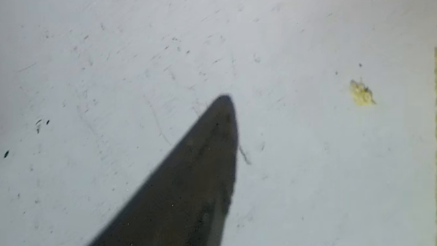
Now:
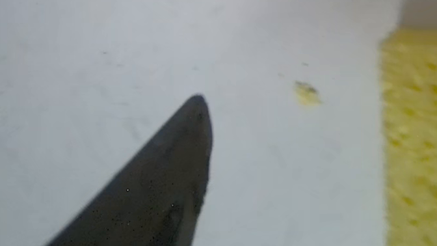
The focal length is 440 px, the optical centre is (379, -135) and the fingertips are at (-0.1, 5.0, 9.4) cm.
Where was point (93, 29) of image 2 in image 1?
[166, 17]
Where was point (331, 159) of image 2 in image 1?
[383, 159]
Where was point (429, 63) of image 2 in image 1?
out of view
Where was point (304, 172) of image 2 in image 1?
[356, 170]
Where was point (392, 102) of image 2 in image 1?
out of view
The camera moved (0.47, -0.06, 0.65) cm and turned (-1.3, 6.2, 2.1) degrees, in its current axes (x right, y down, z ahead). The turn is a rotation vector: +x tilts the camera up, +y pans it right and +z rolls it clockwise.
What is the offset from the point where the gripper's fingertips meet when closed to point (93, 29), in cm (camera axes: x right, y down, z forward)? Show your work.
Match in image 1: (166, 17)
Lens distortion: small
With the camera's turn undone = (166, 17) rotated by (1.3, -6.2, -2.1) degrees = (112, 24)
Parallax in x = 112 - 93 = 19 px
Pixels from centre = 112 - 379 = -267 px
Depth = (focal length × move right - pixels from centre × move ahead) / parallax = (440 × 0.47 - (-267) × 0.65) / 19 = (206.8 - (-173.55)) / 19 = 380.35 / 19 = 20.0 cm
Right of the camera ≈ -13.0 cm
Down from the camera ≈ 7.0 cm
Offset = (right, down, depth) - fingertips = (-13.0, 7.0, 20.0) - (-0.1, 5.0, 9.4) = (-12.9, 2.0, 10.6) cm
Between the fingers? no
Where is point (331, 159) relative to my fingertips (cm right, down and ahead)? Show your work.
Match in image 1: (383, 159)
Lens distortion: small
With the camera's turn undone = (383, 159) rotated by (1.3, -6.2, -2.1) degrees = (346, 146)
Parallax in x = 346 - 331 = 15 px
Pixels from centre = 346 - 379 = -33 px
Depth = (focal length × move right - pixels from centre × move ahead) / parallax = (440 × 0.47 - (-33) × 0.65) / 15 = (206.8 - (-21.45)) / 15 = 228.25 / 15 = 15.2 cm
Right of the camera ≈ -1.7 cm
Down from the camera ≈ 9.5 cm
Offset = (right, down, depth) - fingertips = (-1.7, 9.5, 15.2) - (-0.1, 5.0, 9.4) = (-1.6, 4.5, 5.8) cm
Between the fingers? no
